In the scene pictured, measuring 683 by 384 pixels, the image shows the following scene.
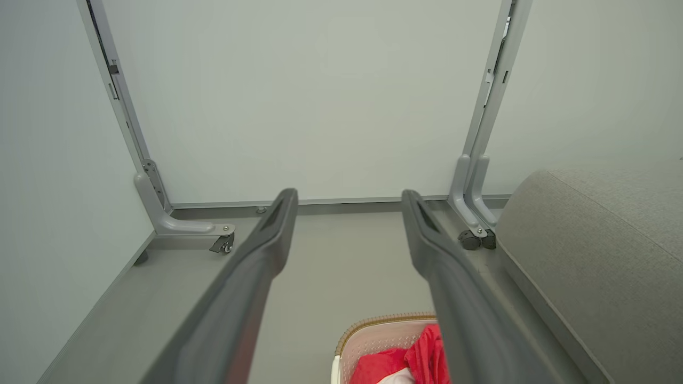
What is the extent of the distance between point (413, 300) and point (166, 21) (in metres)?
0.882

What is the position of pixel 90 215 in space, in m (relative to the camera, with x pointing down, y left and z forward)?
(0.067, 0.507, 0.493)

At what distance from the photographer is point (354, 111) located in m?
0.736

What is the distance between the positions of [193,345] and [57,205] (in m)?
0.601

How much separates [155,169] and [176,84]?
0.864 feet

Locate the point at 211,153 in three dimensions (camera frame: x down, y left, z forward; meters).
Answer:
(-0.082, 0.383, 0.744)

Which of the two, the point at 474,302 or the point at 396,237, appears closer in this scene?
the point at 474,302

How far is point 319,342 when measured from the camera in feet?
1.799

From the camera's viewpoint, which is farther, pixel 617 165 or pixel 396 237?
pixel 396 237

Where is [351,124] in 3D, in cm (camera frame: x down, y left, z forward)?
(-16.9, -2.3, 75.3)

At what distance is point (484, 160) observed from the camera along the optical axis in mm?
854

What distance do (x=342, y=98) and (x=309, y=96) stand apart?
0.295 ft

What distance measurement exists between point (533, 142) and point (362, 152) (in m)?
0.578

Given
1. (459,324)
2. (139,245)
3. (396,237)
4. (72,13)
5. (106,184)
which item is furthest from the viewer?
(396,237)

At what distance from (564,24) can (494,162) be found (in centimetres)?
42.3

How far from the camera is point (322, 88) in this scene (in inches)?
27.34

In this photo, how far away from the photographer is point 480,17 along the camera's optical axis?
654mm

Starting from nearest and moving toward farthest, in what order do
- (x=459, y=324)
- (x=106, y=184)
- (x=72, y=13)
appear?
(x=459, y=324) → (x=72, y=13) → (x=106, y=184)

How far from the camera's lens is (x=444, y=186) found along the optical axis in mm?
904

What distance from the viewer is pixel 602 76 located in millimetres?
762

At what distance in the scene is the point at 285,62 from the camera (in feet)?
2.133

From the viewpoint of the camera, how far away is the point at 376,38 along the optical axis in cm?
65.0

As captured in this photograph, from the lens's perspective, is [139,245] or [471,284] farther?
[139,245]
